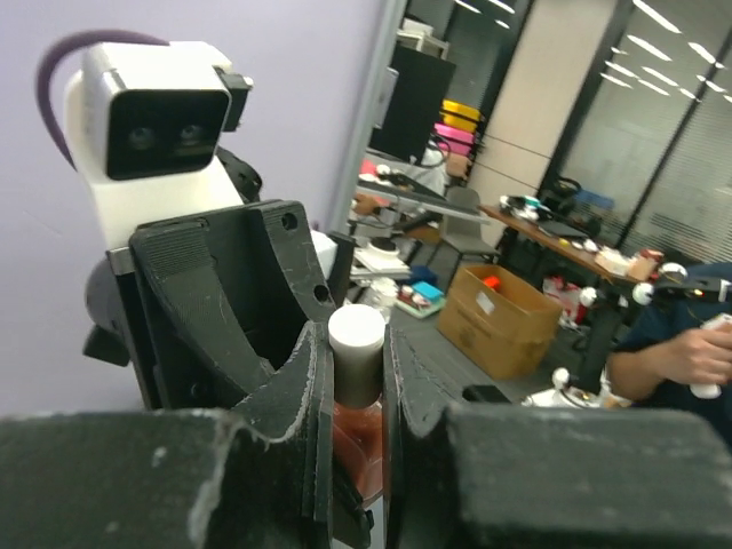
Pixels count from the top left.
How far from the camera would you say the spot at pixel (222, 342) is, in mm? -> 150
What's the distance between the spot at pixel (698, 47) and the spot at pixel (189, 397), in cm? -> 444.7
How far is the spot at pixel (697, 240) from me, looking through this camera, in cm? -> 342.5
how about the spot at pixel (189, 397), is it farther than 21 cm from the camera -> no
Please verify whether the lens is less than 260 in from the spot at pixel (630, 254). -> yes
